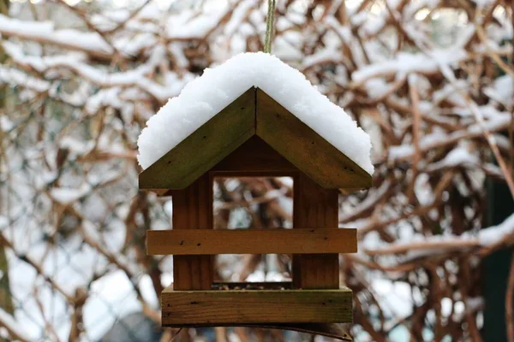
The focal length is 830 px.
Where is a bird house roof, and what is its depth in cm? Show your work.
Location: (249, 116)
Endpoints: (146, 125), (367, 135)
Size in pixels = √((367 - 146)² + (135 - 125)²) = 221 px
Actual size ≈ 19.8 cm
Depth = focal length × actual size / size in pixels = 830 × 19.8 / 221 = 74.4 cm
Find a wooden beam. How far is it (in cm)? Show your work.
Location: (251, 242)
Endpoints: (146, 242), (355, 240)
Size in pixels = √((355 - 146)² + (242 - 240)²) = 209 px
Actual size ≈ 19.5 cm
Depth = focal length × actual size / size in pixels = 830 × 19.5 / 209 = 77.4 cm
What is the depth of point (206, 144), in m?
0.742
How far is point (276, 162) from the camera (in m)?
0.798
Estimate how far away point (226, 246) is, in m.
0.772
